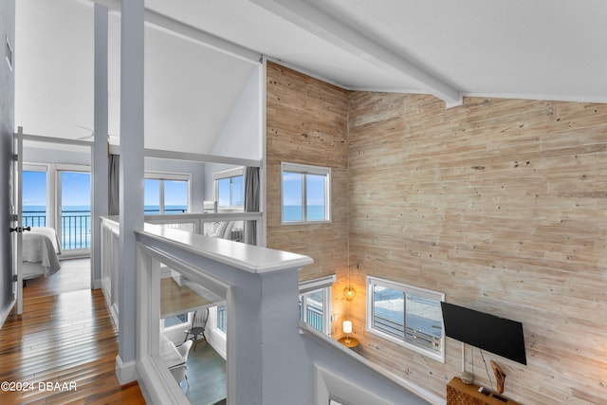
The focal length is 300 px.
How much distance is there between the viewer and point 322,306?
5859mm

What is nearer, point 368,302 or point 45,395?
point 45,395

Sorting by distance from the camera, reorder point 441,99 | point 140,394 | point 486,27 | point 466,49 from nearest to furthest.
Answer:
1. point 140,394
2. point 486,27
3. point 466,49
4. point 441,99

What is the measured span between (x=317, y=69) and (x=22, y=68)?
4.56 metres

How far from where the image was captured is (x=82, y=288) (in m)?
3.46

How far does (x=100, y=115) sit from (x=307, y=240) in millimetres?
3623

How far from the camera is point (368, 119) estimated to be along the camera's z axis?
229 inches

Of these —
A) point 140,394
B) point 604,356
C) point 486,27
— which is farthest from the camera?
point 604,356

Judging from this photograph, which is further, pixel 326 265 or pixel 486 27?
pixel 326 265

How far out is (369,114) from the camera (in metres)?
5.80

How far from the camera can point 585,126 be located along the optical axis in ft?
11.4

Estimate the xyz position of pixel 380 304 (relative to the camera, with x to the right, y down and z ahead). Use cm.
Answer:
(148, 195, 564)

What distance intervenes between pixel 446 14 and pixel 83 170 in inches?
292

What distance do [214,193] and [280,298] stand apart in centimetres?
711

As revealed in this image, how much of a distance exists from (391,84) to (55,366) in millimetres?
5445

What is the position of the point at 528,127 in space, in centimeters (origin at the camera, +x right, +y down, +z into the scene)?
(297, -99, 389)

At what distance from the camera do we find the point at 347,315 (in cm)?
608

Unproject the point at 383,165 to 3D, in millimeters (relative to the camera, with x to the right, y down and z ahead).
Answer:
(1508, -696, 5562)

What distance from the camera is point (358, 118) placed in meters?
6.00

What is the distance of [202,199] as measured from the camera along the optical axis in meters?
7.84

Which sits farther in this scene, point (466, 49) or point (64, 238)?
point (64, 238)

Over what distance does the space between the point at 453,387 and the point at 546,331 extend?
149 centimetres

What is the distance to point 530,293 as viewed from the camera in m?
3.83
